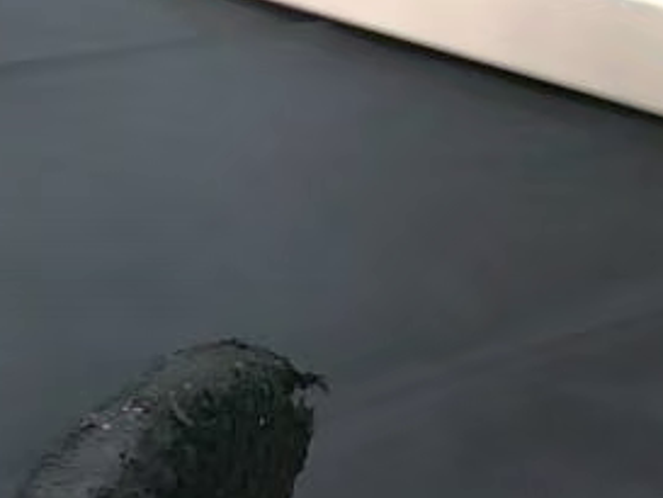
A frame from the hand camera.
**How much more distant than the spot at pixel (52, 479) is the spot at pixel (18, 178)?
[a] 2.4 inches
[b] 7.8 inches
[c] 1.3 inches
[d] 4.3 inches**
[b]

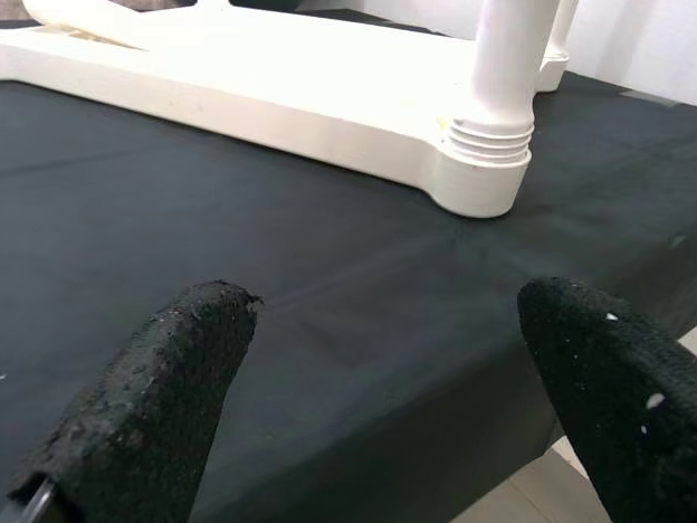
**How much more distant than the spot at pixel (364, 397) is the spot at pixel (662, 191)?
[a] 10.2 inches
[b] 6.3 inches
[c] 16.7 inches**
[b]

